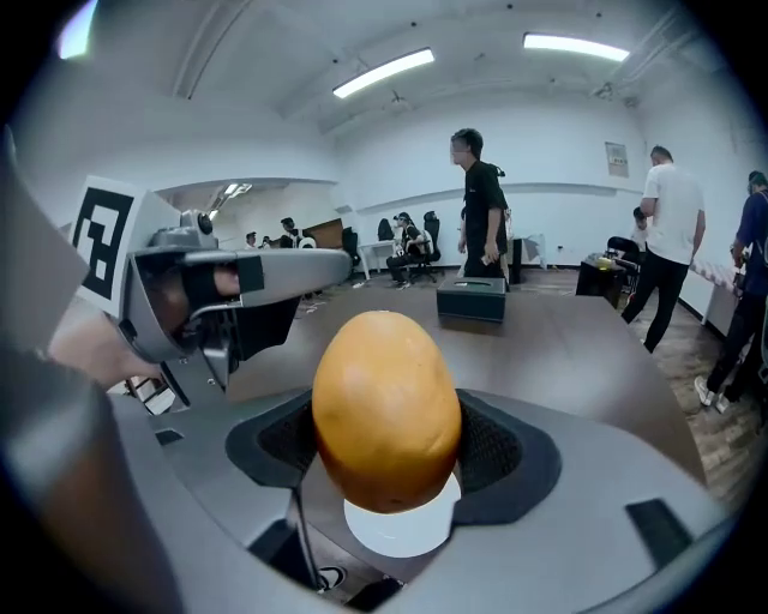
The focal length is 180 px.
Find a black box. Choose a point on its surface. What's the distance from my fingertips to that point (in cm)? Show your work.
Where the fingertips would meet: at (373, 392), depth ≈ 10.7 cm
Black box: at (462, 298), depth ≈ 51.6 cm
Ahead = object depth − fingertip depth = 51.6 − 10.7 = 40.9 cm
Right of the fingertips ≈ 23.9 cm
Down from the fingertips ≈ -7.8 cm
Total distance = √(ahead² + right² + down²) = √(40.9² + 23.9² + (-7.8)²) = 48.0 cm
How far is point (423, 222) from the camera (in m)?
2.752
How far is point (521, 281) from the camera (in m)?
1.936
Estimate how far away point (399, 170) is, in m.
2.554
